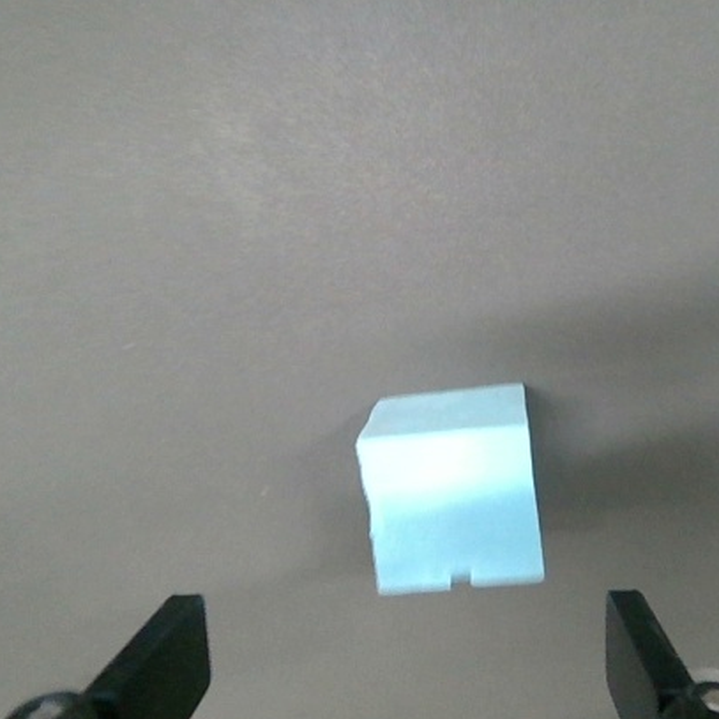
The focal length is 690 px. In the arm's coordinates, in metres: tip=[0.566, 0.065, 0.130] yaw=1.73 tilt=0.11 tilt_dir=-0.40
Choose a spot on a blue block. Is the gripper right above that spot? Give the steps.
Blue block: pixel (444, 454)
Spot straight below the gripper: (434, 522)
Error right in the picture: about 0.004 m
Error up in the picture: about 0.024 m
Picture right, in the arm's axes = (cos(yaw), sin(yaw)) = (cos(1.73), sin(1.73)) = (-0.159, 0.987)
Picture up, in the arm's axes = (-sin(yaw), cos(yaw)) = (-0.987, -0.159)
Move = error right * picture right + error up * picture up = 0.004 * (-0.159, 0.987) + 0.024 * (-0.987, -0.159) = (-0.024, 0.000) m
New position = tip + move = (0.566, 0.065) + (-0.024, 0.000) = (0.542, 0.065) m
Distance to move = sqrt((-0.024)^2 + 0.000^2) = 0.024 m
Lined up (within 0.02 m)? 0.024 >= 0.02, so no
